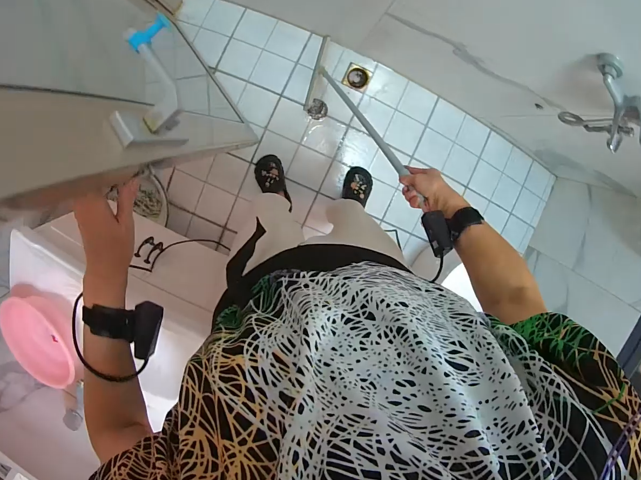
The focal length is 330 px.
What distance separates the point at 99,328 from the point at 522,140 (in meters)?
1.550

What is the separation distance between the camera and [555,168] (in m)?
1.235

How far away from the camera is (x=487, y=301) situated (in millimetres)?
411

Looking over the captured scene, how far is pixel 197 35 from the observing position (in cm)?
110.6

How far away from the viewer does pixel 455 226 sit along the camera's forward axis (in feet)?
1.605

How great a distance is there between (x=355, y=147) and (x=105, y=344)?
1184 millimetres

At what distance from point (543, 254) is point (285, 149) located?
130.8cm

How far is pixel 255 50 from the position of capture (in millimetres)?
1145

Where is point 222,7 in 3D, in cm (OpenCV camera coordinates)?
(-40.1, -94.1, 107.2)

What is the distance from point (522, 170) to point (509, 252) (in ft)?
4.021

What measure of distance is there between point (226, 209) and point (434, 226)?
1020 millimetres

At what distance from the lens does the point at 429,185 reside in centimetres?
55.0

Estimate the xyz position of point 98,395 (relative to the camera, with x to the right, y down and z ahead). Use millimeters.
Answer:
(-266, 198, 307)

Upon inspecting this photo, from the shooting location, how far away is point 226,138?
1.239 meters

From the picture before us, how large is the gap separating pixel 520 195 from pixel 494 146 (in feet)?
0.955

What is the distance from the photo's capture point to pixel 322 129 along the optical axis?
1281 millimetres

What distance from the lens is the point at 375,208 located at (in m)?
1.371

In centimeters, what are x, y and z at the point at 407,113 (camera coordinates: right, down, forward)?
(36.1, -51.6, 127.1)
